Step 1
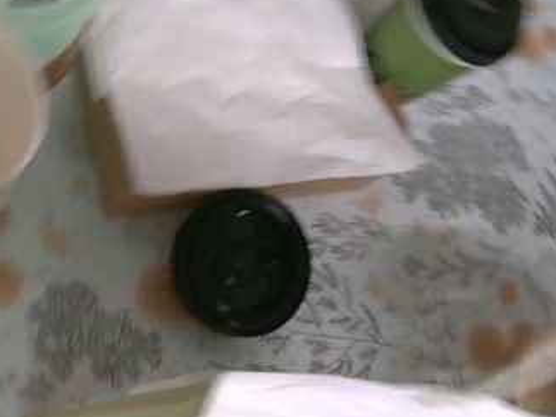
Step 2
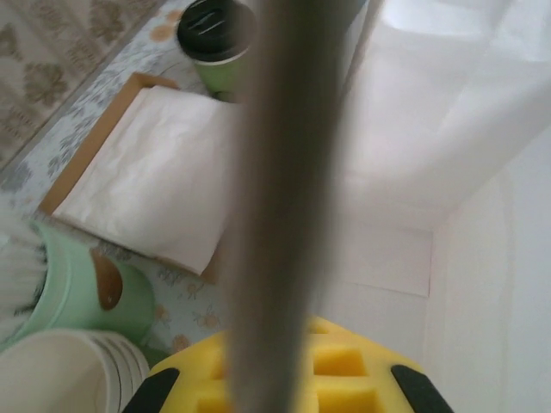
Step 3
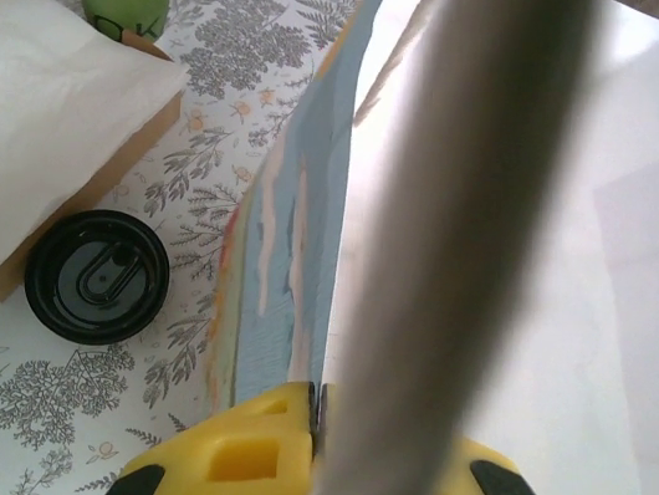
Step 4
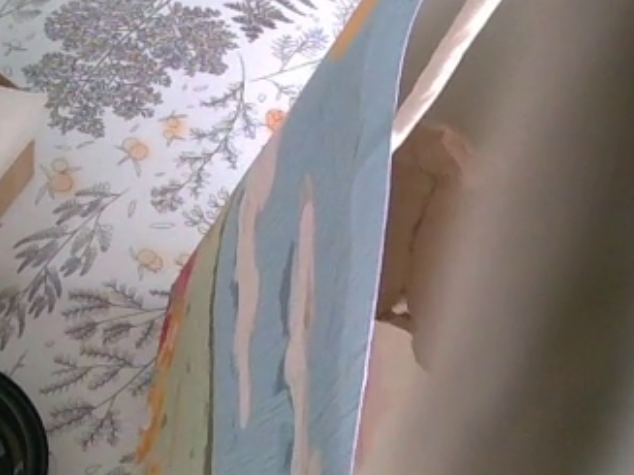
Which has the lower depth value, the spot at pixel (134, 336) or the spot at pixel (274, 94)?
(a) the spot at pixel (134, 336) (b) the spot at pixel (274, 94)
a

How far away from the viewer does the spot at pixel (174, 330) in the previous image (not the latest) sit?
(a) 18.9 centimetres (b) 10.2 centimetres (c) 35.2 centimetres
c

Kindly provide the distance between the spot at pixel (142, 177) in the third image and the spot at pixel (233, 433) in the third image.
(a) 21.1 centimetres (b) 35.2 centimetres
b

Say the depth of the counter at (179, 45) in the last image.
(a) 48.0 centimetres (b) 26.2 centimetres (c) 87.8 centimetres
a

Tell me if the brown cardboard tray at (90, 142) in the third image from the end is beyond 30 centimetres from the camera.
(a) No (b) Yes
b

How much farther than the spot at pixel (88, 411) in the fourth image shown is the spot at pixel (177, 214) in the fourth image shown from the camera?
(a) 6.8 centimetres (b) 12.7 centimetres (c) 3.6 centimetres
a

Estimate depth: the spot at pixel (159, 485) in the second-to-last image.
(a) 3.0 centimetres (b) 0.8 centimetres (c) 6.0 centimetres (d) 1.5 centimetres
c

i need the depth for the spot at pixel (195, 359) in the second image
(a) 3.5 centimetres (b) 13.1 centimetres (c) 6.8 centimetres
c

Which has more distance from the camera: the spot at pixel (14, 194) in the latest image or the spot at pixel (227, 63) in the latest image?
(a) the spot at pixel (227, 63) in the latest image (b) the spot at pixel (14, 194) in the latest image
a

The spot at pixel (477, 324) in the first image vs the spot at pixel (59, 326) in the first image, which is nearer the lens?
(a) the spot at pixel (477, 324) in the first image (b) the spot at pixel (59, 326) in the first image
b

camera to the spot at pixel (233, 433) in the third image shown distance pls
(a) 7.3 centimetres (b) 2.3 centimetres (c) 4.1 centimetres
a

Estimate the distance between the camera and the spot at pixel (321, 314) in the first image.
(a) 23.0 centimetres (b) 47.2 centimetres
b

